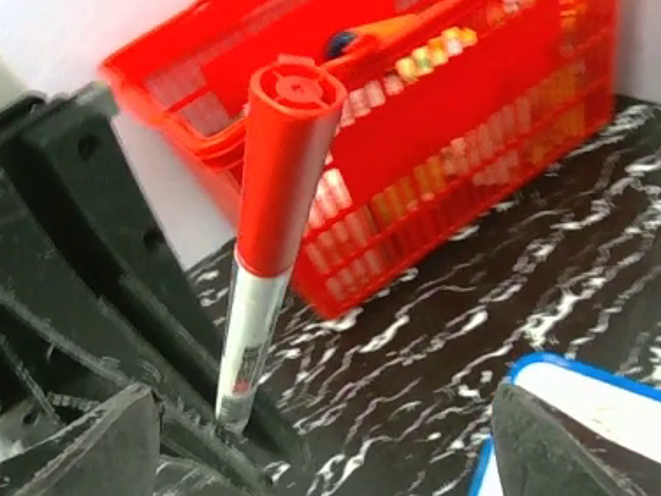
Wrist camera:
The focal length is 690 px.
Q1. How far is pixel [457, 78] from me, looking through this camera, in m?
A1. 0.593 m.

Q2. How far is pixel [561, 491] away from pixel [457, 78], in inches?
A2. Close to 20.9 in.

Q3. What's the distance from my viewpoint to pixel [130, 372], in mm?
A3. Somewhere near 193 mm.

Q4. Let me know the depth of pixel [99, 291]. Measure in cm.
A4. 21.0 cm.

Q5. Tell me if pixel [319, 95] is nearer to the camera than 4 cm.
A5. Nope.

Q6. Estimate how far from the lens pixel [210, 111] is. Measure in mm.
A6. Roughly 796 mm from the viewpoint.

